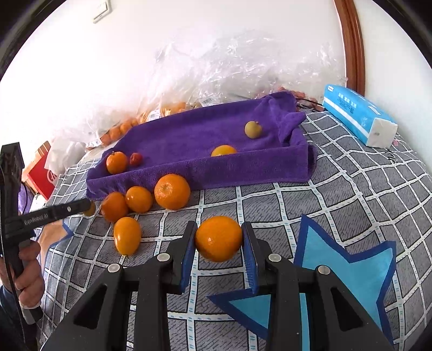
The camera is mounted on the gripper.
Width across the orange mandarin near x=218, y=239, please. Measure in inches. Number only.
1.2

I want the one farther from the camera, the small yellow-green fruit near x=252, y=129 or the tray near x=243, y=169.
small yellow-green fruit

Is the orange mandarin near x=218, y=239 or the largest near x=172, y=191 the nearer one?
orange mandarin

